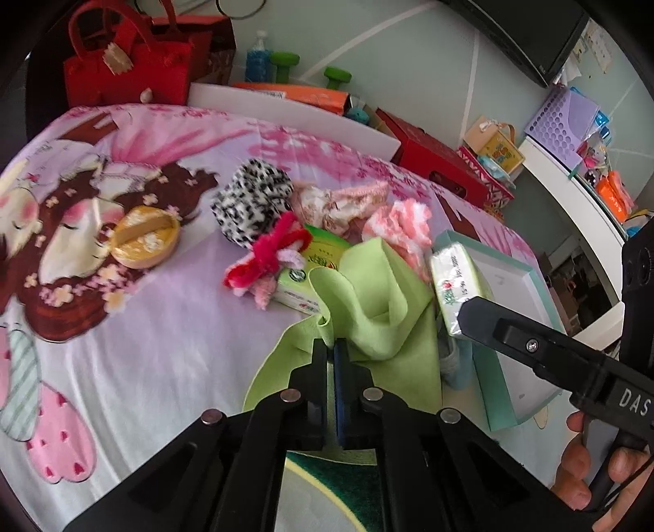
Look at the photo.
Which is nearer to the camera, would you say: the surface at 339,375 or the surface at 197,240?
The surface at 339,375.
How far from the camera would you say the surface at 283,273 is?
15.0 cm.
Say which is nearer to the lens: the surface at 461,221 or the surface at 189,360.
The surface at 189,360.
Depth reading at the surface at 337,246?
18.6 cm.
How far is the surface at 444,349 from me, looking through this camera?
14.1 cm.
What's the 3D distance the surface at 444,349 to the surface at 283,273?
11.1 cm.
